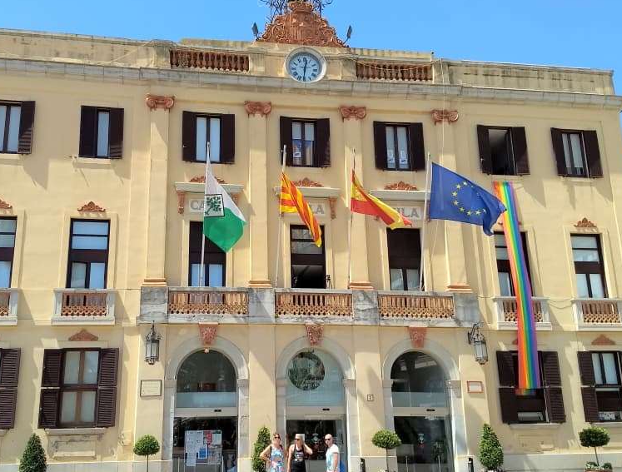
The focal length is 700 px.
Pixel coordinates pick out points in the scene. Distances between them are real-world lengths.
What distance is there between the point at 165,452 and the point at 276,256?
716cm

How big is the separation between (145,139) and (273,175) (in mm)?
4634

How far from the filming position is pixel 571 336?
24.8 meters

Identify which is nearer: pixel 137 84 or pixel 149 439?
pixel 149 439

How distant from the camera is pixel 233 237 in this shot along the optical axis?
72.1ft

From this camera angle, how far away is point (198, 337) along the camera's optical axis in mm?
22258

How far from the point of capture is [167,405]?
2161 centimetres

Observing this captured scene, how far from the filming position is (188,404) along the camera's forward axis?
876 inches

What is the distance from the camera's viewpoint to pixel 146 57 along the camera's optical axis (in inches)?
967

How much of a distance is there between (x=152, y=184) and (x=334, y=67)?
817 centimetres

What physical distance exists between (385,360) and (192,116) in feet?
35.3

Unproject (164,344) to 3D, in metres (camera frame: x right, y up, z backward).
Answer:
(-4.63, -3.41, -21.94)

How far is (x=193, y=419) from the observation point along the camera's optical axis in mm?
22189

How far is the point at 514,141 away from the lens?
26.7m

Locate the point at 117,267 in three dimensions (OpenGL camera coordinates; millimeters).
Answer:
(-6318, -1032, -22572)

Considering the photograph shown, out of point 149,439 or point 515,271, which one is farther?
point 515,271

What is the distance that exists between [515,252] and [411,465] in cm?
812

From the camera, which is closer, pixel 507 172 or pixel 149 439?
pixel 149 439

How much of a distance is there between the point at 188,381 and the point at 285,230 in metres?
5.96

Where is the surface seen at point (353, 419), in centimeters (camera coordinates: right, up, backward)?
(135, -587, -2266)

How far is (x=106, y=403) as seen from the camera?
21.3 meters
